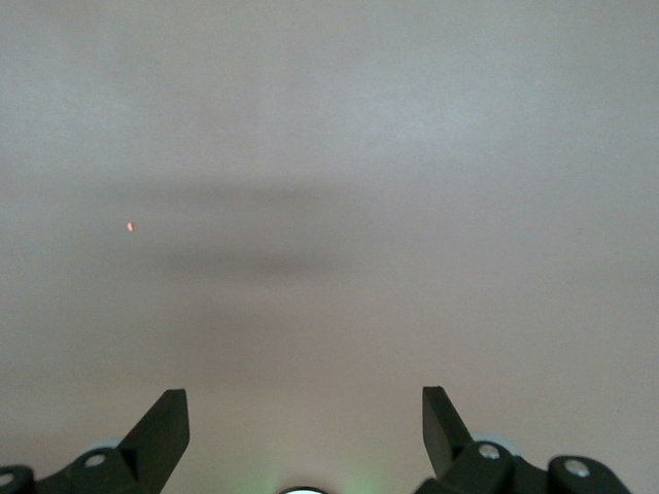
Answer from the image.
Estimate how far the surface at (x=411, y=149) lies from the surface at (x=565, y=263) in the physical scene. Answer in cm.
28.9 centimeters
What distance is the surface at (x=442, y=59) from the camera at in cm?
52.8 centimeters
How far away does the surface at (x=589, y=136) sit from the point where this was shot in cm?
54.4 centimeters
